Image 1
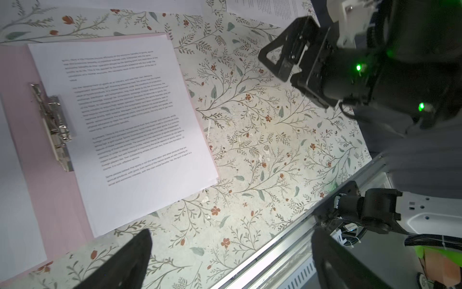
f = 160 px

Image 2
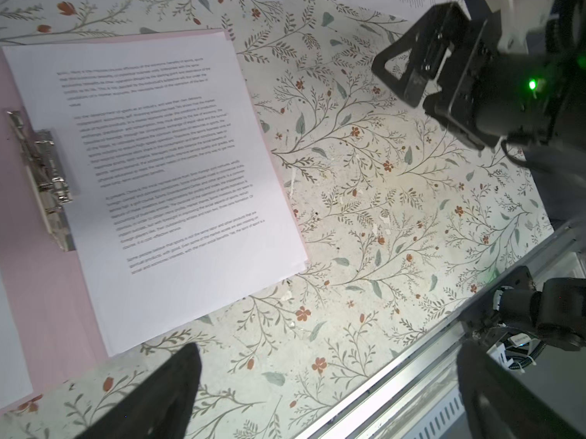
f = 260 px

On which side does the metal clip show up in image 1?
Left
